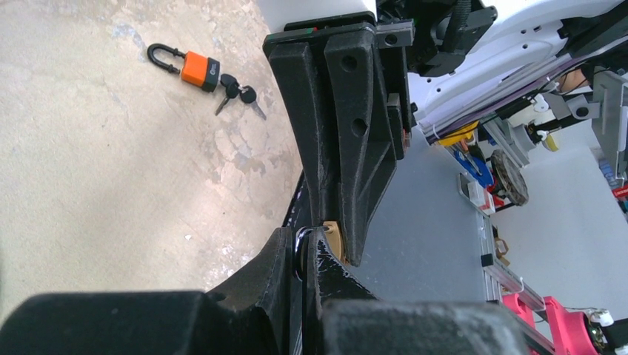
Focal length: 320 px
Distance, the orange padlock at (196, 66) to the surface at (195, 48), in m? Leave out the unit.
0.056

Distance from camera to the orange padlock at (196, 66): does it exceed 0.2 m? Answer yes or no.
yes

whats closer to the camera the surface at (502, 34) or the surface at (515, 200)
surface at (502, 34)

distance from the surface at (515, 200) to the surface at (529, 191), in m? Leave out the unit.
1.317

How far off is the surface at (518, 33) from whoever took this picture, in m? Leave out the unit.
0.368

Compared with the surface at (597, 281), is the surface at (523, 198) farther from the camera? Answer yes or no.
no

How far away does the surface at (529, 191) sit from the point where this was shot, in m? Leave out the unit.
2.809

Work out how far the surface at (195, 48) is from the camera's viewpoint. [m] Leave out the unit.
0.435

